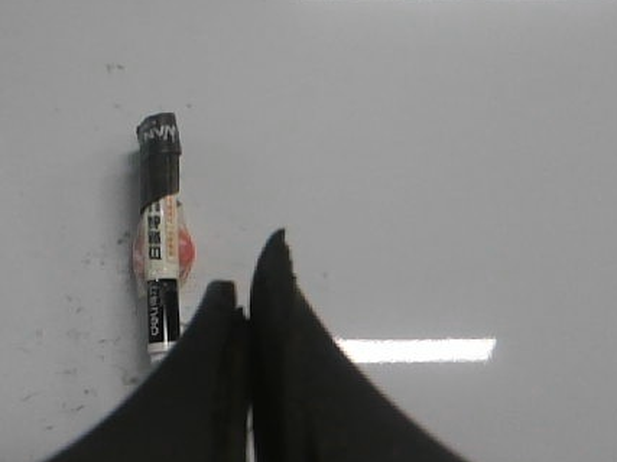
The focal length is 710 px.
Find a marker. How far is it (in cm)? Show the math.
Position in the image: (162, 250)
Edge pixels: (136, 237), (190, 237)
Apparent size = 190 - 136 = 54 px
Actual size ≈ 2.6 cm
Depth = focal length · actual size / apparent size = 710 · 2.6 / 54 = 34.2 cm
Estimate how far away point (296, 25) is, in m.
0.394
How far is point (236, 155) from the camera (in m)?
0.371
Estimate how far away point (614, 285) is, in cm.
36.2
